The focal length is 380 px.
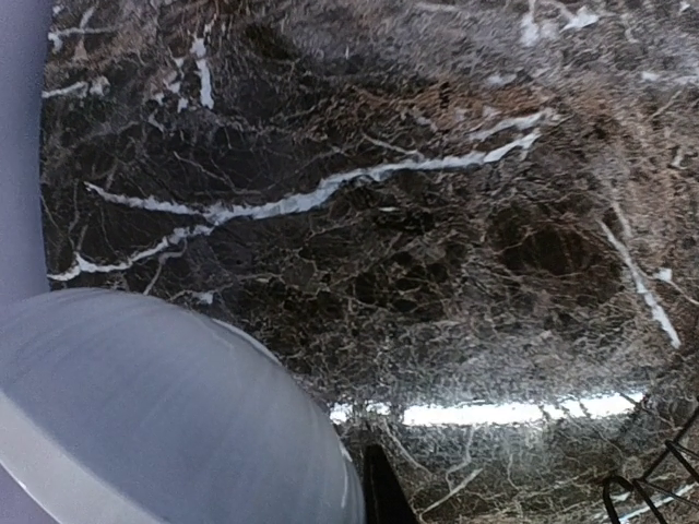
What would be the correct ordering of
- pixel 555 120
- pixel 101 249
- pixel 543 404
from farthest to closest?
pixel 101 249
pixel 543 404
pixel 555 120

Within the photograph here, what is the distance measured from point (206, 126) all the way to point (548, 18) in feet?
0.532

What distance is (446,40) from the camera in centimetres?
13.3

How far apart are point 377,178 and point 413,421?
11.1 cm

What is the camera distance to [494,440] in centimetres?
15.8

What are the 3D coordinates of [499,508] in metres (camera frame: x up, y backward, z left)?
(-0.135, -0.164, -0.088)

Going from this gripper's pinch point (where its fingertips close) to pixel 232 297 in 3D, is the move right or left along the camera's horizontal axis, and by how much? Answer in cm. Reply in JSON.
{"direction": "left", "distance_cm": 5.2}

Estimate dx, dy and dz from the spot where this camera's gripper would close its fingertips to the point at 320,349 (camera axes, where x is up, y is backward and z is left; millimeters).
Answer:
(15, -72, 11)

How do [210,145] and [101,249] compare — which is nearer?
[210,145]

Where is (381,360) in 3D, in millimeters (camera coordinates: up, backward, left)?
(-43, -160, -18)

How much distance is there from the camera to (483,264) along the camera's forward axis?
0.146 metres

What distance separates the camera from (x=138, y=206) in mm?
170

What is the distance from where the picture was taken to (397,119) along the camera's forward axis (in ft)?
0.467

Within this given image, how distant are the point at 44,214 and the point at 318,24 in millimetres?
197

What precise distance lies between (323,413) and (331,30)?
172mm

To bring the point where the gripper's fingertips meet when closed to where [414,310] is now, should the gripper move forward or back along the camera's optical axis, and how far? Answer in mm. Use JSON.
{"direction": "forward", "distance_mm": 62}

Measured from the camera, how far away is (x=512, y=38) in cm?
12.7

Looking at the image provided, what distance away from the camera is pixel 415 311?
154 mm

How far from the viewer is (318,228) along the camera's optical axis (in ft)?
0.510

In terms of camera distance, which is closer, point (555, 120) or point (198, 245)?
point (555, 120)

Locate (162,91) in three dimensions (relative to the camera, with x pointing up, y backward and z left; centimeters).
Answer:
(8.5, -15.7, 8.8)

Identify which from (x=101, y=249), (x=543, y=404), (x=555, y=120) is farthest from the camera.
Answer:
(x=101, y=249)

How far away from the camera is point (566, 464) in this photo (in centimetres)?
15.3

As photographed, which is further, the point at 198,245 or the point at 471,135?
the point at 198,245

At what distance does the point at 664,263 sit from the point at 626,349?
4.5cm

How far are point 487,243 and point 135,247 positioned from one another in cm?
16.8

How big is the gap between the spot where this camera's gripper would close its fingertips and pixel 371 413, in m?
0.076
